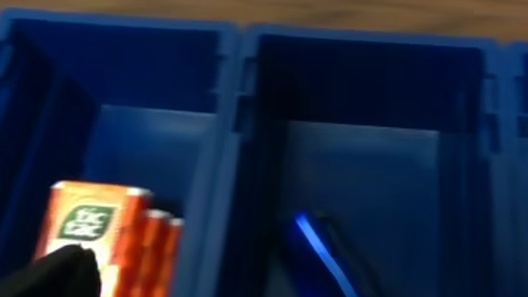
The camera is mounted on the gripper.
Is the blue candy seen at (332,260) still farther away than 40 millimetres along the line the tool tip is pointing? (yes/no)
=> Yes
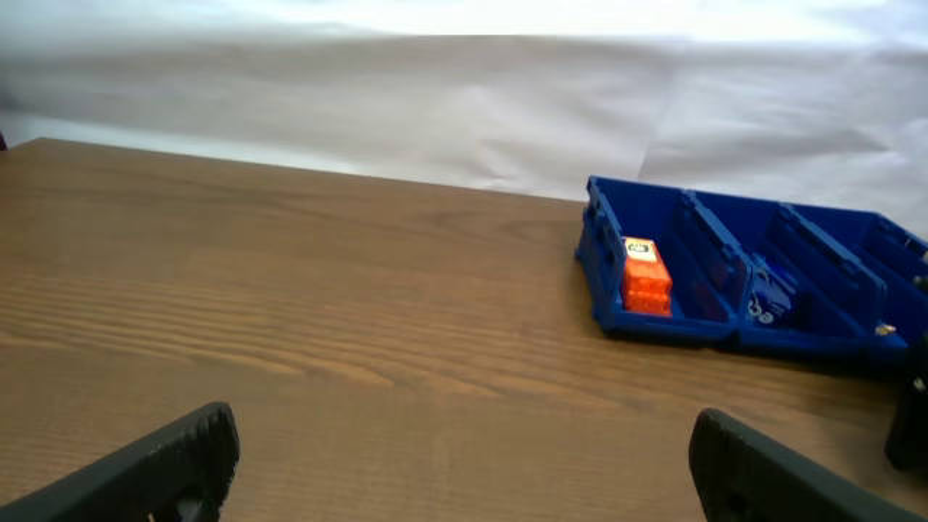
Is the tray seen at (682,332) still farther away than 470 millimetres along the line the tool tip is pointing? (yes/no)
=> No
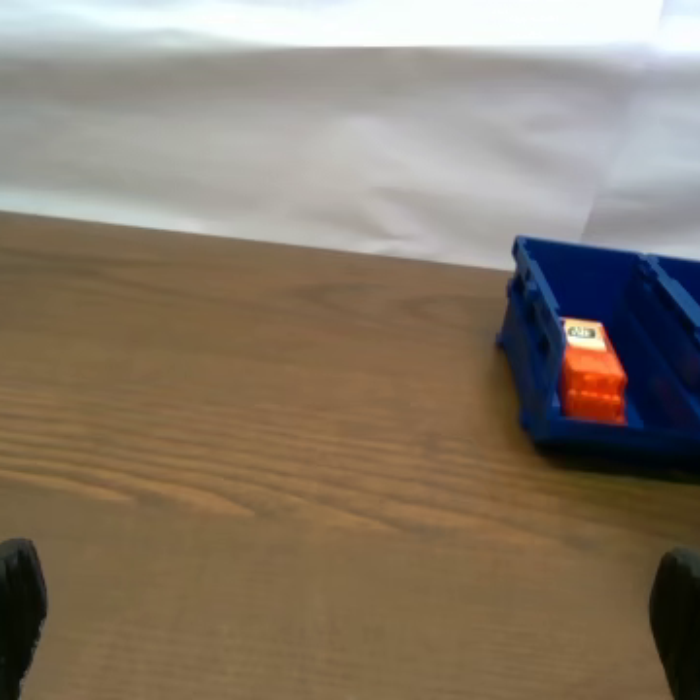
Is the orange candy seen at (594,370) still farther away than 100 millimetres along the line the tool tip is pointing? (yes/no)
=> Yes
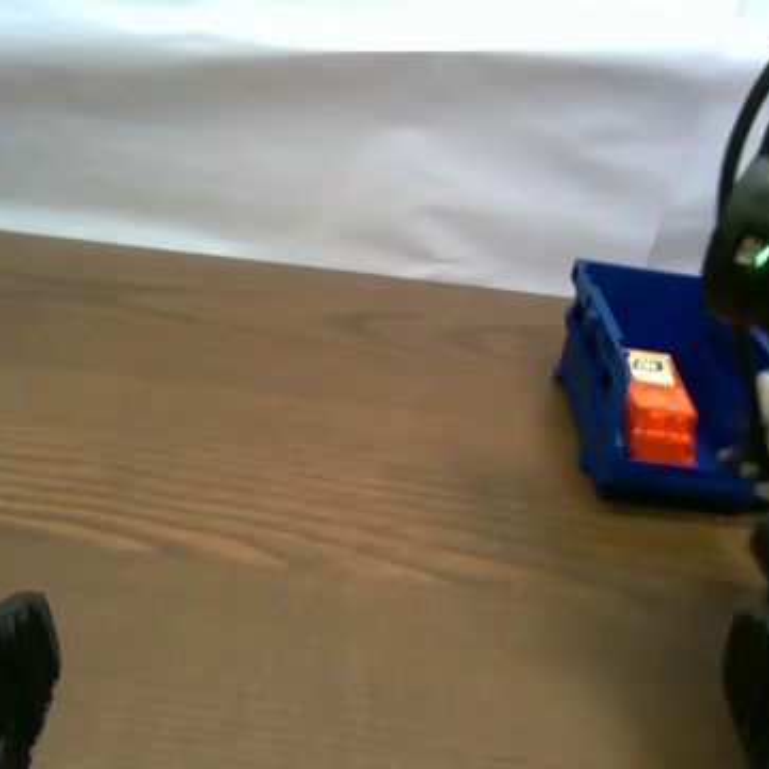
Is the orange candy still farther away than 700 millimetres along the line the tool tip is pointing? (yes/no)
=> No
